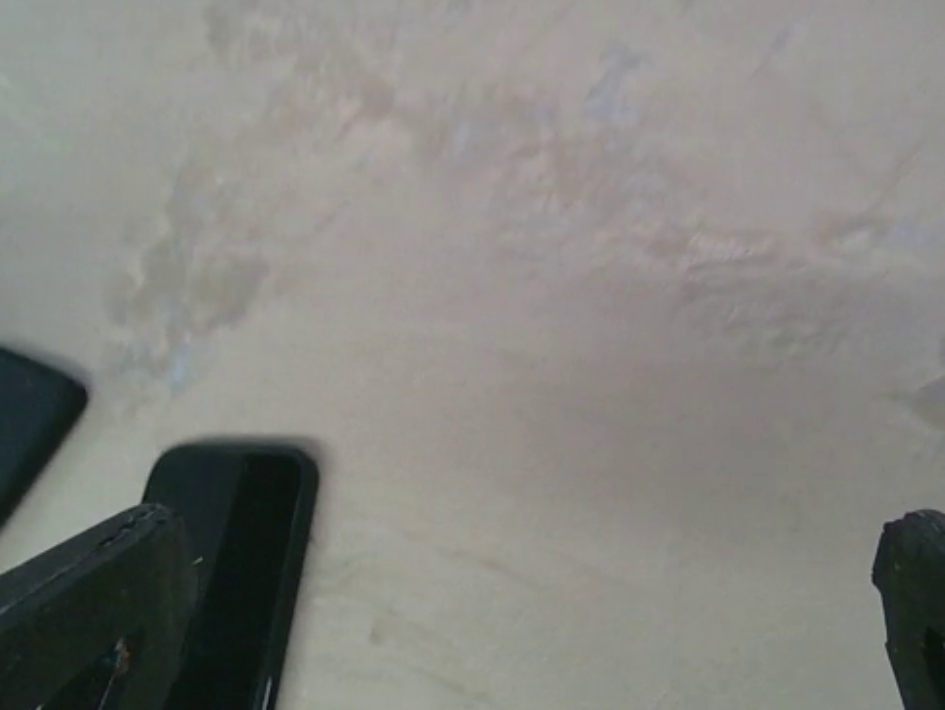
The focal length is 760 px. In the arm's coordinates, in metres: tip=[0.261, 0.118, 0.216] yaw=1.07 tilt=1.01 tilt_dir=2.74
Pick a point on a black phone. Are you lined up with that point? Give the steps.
Black phone: at (244, 497)
Spot straight below the gripper: (625, 680)
Error right in the picture ≈ -0.158 m
Error up in the picture ≈ 0.070 m
Picture right, in the arm's axes = (cos(yaw), sin(yaw)) = (cos(1.07), sin(1.07)) = (0.480, 0.877)
Picture up, in the arm's axes = (-sin(yaw), cos(yaw)) = (-0.877, 0.480)
Move = error right * picture right + error up * picture up = -0.158 * (0.480, 0.877) + 0.070 * (-0.877, 0.480) = (-0.137, -0.105) m
Target = tip + move = (0.261, 0.118) + (-0.137, -0.105) = (0.124, 0.013) m
Length of the move = sqrt((-0.137)^2 + (-0.105)^2) = 0.173 m
Lined up (within 0.02 m)? 0.173 >= 0.02, so no
